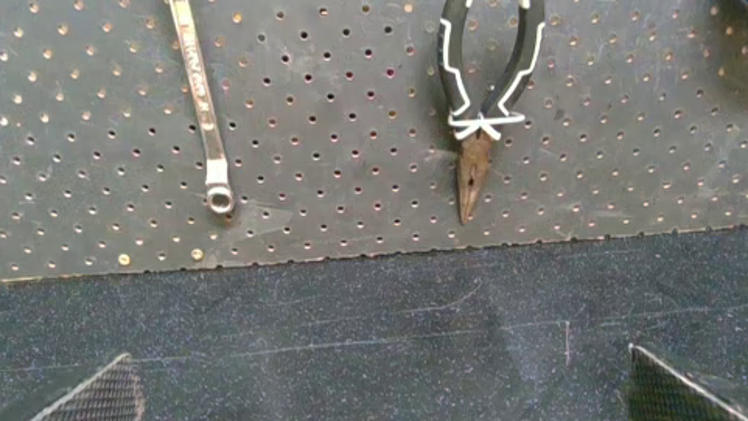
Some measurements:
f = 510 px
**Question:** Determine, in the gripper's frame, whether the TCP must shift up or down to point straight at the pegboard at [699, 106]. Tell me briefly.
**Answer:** The gripper should go down.

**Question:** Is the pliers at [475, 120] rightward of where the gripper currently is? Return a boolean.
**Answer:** True

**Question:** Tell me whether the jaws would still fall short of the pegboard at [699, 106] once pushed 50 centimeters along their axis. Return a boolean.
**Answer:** False

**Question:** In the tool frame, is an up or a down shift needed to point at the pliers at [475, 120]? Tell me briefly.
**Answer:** You'd move down.

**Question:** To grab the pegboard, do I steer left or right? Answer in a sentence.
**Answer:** To reach the pegboard, the hand has to go right.

